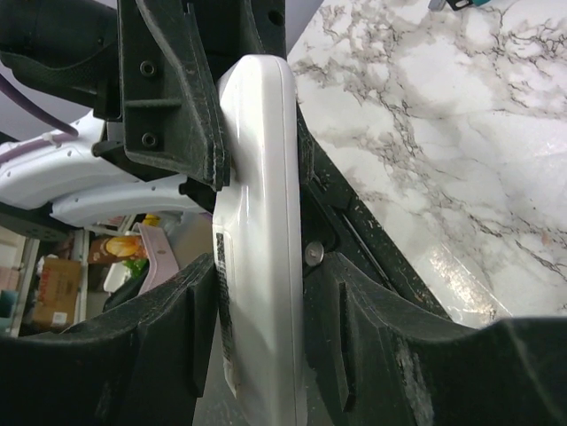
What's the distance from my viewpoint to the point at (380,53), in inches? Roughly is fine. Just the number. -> 16
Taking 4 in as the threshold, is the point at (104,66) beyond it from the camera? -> yep
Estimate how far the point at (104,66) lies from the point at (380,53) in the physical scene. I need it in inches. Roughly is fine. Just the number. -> 12
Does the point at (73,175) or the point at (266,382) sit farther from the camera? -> point at (73,175)
